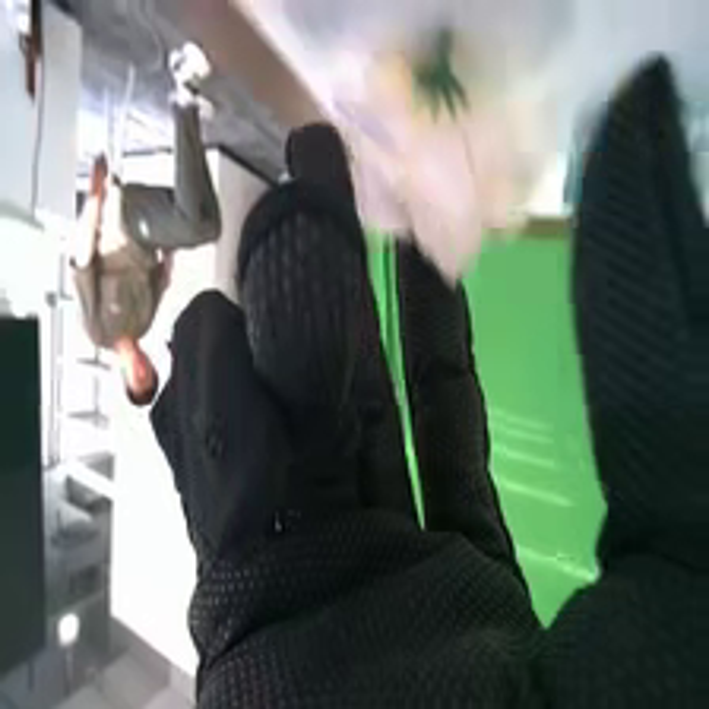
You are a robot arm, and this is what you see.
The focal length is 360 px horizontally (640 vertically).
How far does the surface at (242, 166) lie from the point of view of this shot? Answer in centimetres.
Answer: 282.7 centimetres
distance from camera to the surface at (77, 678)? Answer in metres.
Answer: 2.792 metres
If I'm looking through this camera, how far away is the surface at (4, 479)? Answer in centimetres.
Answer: 58.7 centimetres
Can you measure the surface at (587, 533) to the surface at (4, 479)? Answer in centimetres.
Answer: 132.4 centimetres
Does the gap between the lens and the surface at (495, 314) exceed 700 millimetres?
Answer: Yes
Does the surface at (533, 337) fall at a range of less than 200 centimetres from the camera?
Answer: Yes
